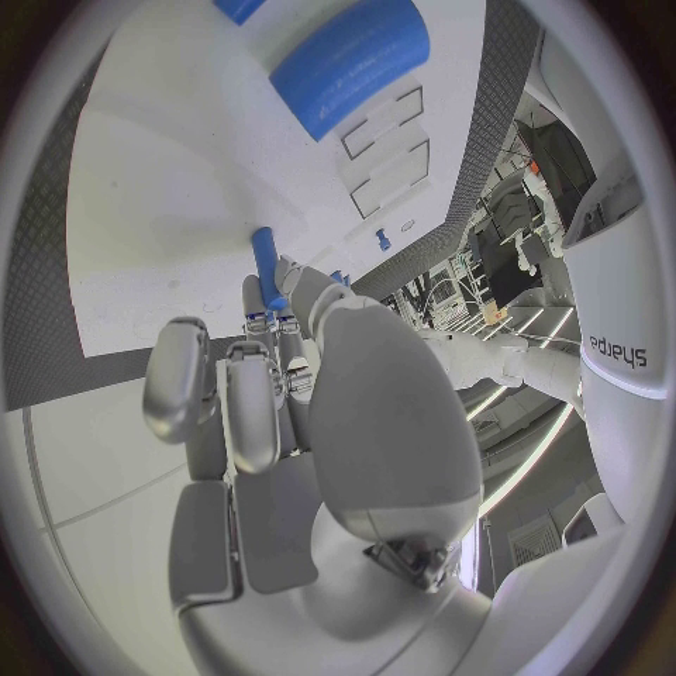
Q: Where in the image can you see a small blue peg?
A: (x=265, y=262)
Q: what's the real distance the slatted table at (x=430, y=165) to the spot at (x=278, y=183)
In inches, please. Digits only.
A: Slatted table not visible.
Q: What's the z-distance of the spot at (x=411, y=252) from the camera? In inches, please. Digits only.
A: 14.1
